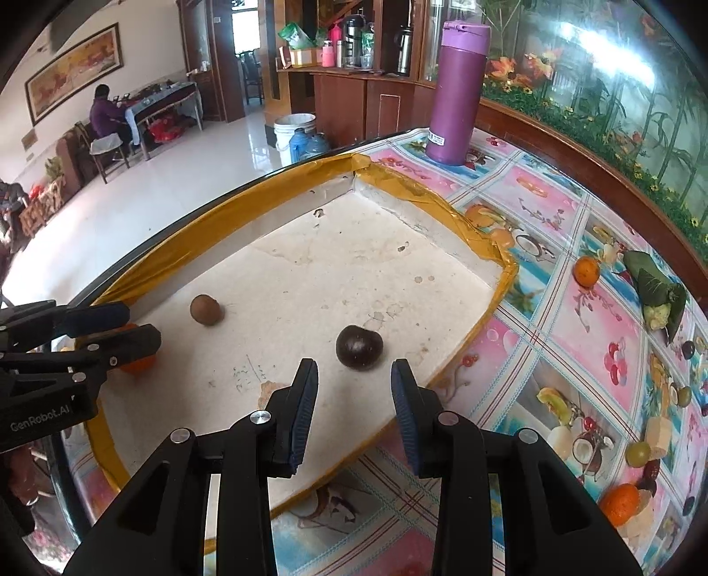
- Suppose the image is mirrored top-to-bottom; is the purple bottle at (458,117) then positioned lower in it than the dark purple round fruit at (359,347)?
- yes
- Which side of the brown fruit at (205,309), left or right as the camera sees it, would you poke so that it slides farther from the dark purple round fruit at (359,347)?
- right
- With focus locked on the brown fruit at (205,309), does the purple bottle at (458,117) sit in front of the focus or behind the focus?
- behind the focus
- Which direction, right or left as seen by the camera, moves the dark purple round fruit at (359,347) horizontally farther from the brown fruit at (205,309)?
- right
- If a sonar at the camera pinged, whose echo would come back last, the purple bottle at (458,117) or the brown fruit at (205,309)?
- the purple bottle
